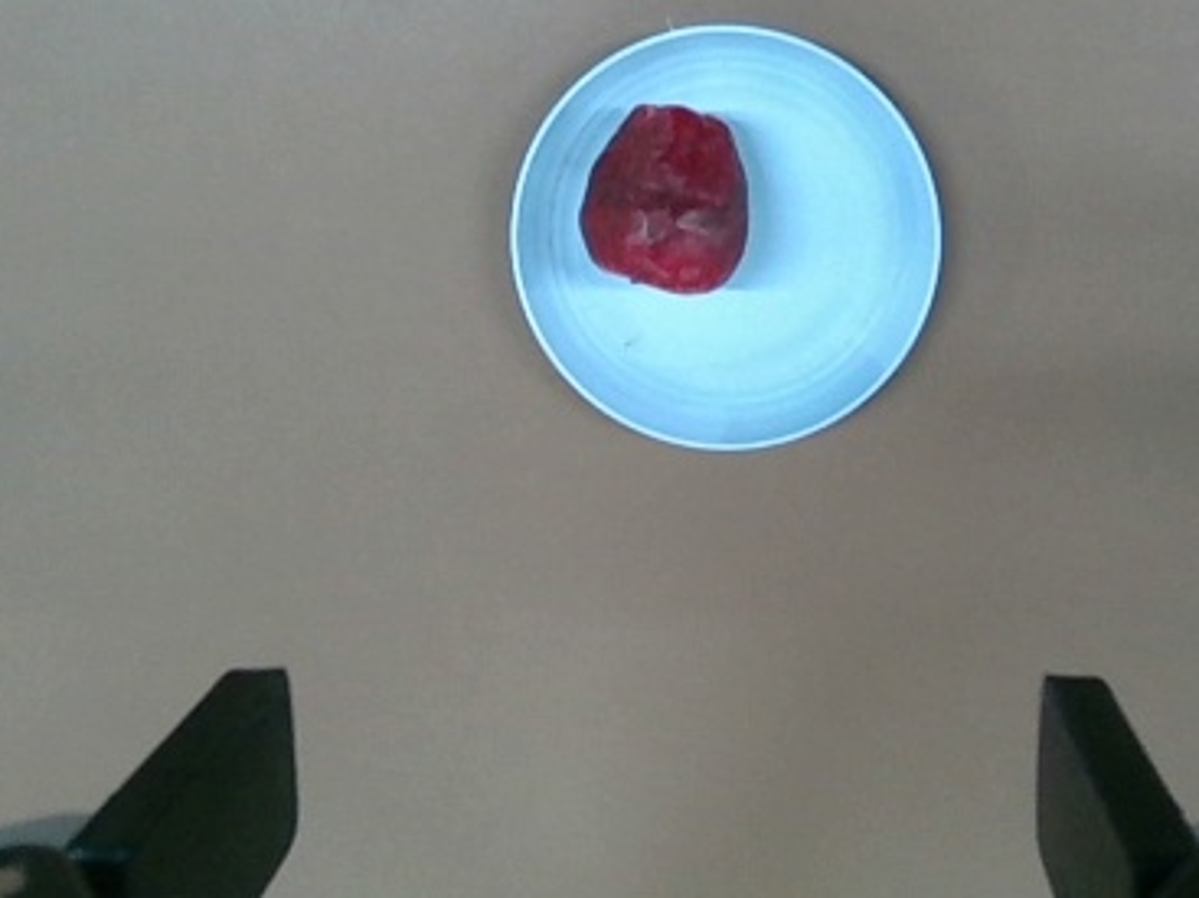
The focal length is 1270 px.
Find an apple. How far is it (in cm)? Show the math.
Pixel: (671, 197)
Edge pixels: (650, 284), (690, 109)
Size in the image = √((690 - 650)² + (284 - 109)²) = 180 px
Physical size ≈ 7.7 cm
Depth = focal length · physical size / size in the image = 1270 · 7.7 / 180 = 54.3 cm
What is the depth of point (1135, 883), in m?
0.114
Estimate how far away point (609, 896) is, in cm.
67.6
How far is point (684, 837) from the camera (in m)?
0.668
